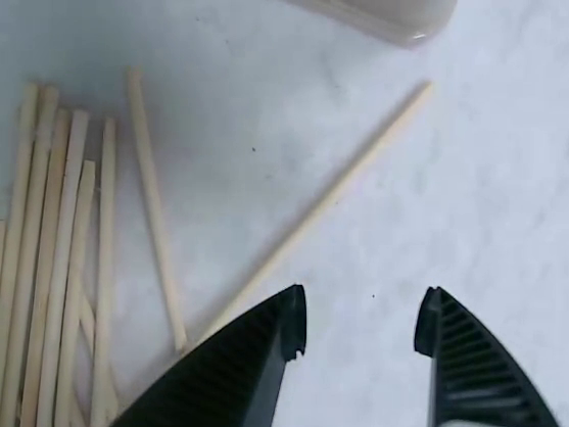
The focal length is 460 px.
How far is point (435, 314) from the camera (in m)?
0.119
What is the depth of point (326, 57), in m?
0.188
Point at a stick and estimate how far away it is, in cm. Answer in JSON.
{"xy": [139, 120], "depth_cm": 19.0}
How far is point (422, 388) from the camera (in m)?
0.198
